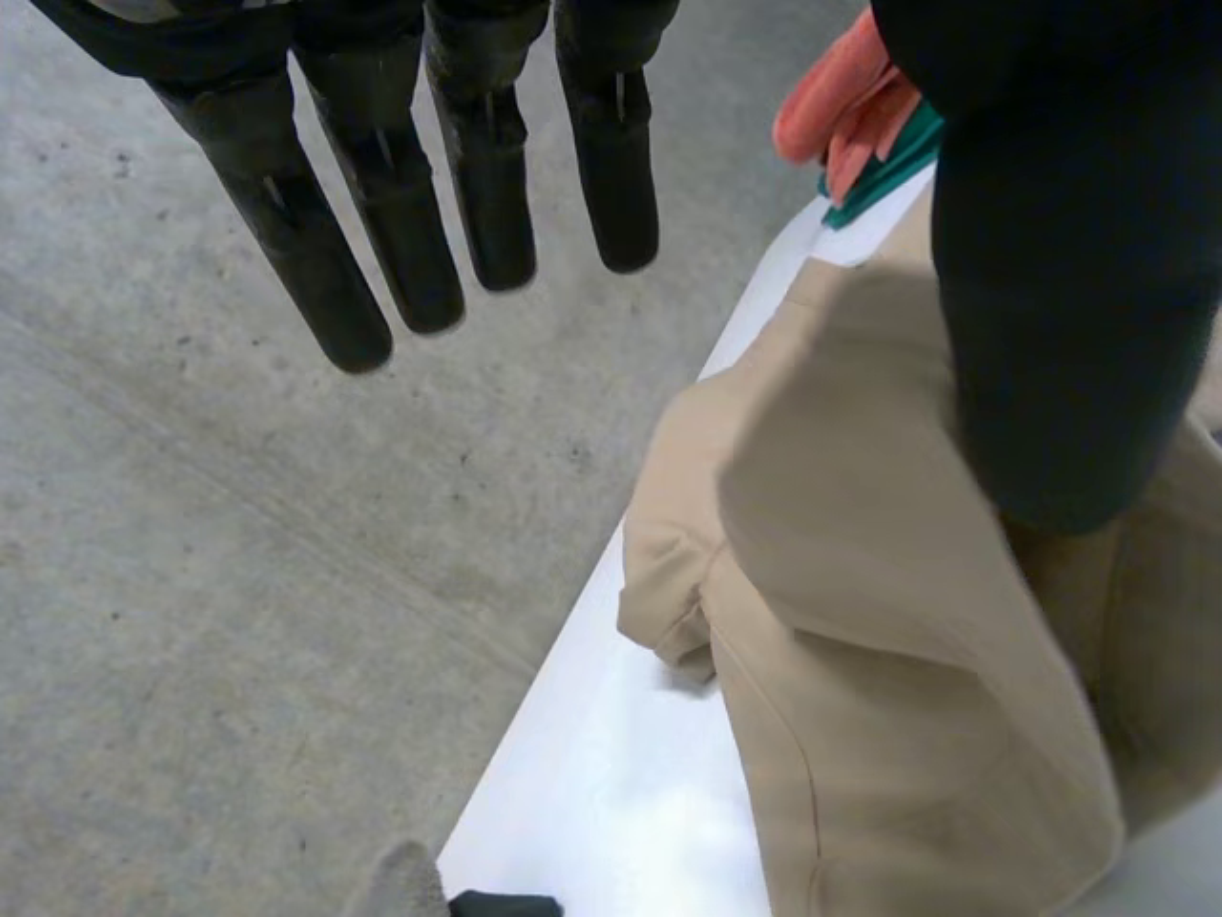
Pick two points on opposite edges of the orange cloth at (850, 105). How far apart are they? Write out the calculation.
True size ~ 9.4 cm
Edge pixels: (812, 70), (892, 144)
Size in the image = sqrt((892 - 812)**2 + (144 - 70)**2) = 109 px
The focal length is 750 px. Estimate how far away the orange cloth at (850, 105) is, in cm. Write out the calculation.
Distance = focal length * true size / size in the image = 750 * 9.4 / 109 = 64.7 cm
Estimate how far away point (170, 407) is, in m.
0.633
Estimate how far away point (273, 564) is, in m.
0.630
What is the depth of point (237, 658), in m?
0.599
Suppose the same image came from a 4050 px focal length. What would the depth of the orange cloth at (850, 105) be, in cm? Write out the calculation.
Distance = focal length * true size / size in the image = 4050 * 9.4 / 109 = 349.3 cm
